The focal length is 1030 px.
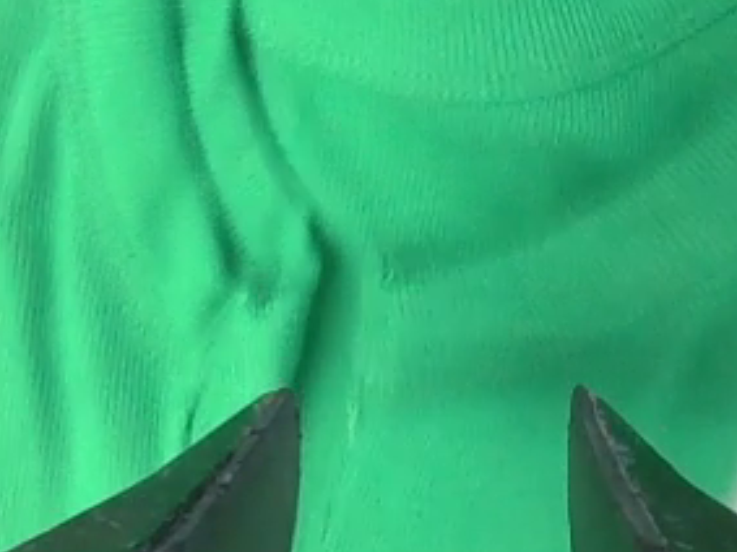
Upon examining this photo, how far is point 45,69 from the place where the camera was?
20.3cm

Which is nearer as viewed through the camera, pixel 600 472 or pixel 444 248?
pixel 600 472

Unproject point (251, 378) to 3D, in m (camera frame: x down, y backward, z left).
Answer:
(0.020, -0.206, 0.023)

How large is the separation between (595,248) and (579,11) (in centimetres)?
4.6

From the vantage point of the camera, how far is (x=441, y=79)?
19.8 cm

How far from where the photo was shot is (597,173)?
0.650ft

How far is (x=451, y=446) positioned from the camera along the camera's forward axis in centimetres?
21.6

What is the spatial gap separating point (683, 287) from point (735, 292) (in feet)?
0.037

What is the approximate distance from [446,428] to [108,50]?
0.331 feet

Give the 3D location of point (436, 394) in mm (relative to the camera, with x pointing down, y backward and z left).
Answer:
(25, -214, -14)

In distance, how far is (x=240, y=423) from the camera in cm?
13.4

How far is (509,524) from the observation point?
0.714 feet

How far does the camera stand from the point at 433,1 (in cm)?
19.6

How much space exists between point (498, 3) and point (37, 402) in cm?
12.4

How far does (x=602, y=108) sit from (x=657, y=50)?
0.051 feet

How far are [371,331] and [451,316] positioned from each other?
0.056ft

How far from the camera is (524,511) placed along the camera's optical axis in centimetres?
21.7

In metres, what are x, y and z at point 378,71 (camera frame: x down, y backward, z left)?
(-0.039, -0.200, -0.002)

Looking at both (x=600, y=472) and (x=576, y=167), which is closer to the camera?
(x=600, y=472)

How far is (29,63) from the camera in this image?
20.4 cm

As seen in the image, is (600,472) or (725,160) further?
(725,160)
